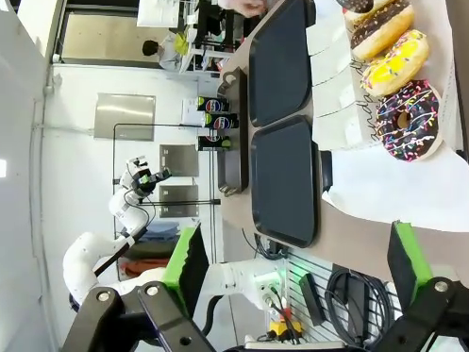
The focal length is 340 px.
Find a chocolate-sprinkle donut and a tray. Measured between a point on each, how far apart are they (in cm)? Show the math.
Chocolate-sprinkle donut: pixel (406, 118), depth ≈ 35.8 cm
Tray: pixel (282, 148), depth ≈ 70.3 cm
Difference in the image plane ≈ 14.0 cm
Depth difference = 70.3 − 35.8 = 34.5 cm
Total distance = √(difference in the image plane² + depth difference²) = √(14.0² + 34.5²) = 37.2 cm
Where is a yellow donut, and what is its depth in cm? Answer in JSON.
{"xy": [392, 71], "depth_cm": 33.9}
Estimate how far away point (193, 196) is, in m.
3.665
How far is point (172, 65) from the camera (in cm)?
328.9
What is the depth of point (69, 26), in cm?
364.7
